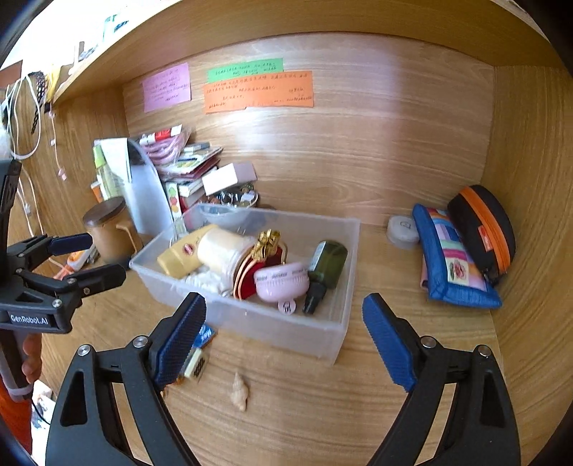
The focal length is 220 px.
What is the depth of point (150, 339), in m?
0.07
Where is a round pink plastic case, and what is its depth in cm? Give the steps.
Position in the image: (279, 284)
Endpoints: (257, 294), (309, 285)
Size in pixels = sqrt((309 - 257)^2 + (294 - 285)^2) = 53 px
Physical size ≈ 5.6 cm
Distance from the camera = focal length * physical size / size in pixels = 220 * 5.6 / 53 = 23.2 cm
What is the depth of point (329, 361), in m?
0.20
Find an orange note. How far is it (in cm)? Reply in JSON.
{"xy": [289, 88], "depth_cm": 29.9}
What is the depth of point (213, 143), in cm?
39.7
